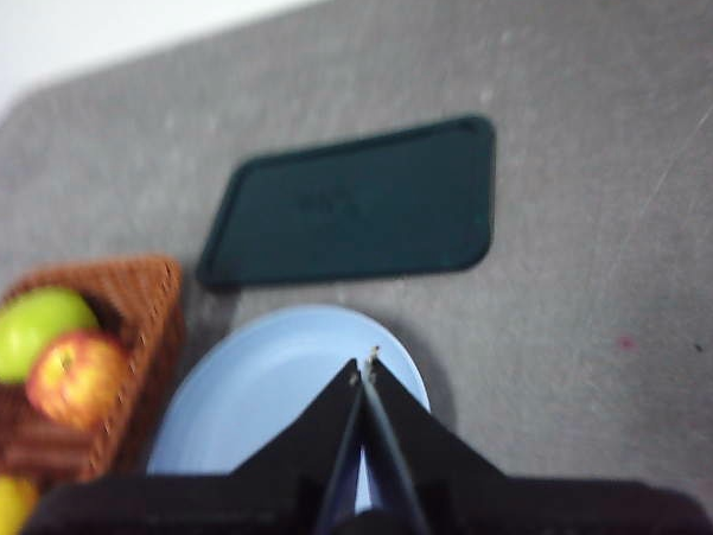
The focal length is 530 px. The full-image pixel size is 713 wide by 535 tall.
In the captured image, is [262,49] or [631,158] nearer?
[631,158]

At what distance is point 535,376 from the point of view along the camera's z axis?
331mm

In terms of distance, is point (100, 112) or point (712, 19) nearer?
point (712, 19)

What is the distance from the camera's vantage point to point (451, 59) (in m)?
0.53

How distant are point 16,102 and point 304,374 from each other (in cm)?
83.0

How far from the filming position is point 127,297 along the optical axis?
0.47m

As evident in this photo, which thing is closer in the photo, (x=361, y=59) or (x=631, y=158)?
(x=631, y=158)

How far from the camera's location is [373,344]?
0.38m

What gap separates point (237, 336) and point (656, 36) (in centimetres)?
42.1

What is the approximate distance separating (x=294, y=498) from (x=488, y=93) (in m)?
0.48

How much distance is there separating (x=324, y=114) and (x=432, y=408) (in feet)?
1.11

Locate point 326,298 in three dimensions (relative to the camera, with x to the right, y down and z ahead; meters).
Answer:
(-0.024, 0.025, 0.427)

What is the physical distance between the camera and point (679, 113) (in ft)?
1.29

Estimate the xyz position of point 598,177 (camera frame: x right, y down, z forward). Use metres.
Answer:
(0.177, -0.066, 0.391)

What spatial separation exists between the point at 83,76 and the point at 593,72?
0.78 meters

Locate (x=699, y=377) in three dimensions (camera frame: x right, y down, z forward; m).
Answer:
(0.191, 0.061, 0.296)

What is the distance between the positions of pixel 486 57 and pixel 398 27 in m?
0.13

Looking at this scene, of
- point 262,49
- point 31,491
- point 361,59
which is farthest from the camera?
point 262,49

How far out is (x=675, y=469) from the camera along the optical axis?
27.7cm

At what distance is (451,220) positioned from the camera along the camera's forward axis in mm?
414

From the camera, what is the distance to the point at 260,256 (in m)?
0.47

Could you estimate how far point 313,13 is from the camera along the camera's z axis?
0.69 m

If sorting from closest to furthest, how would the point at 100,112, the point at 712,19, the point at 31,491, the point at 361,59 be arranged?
the point at 31,491 < the point at 712,19 < the point at 361,59 < the point at 100,112
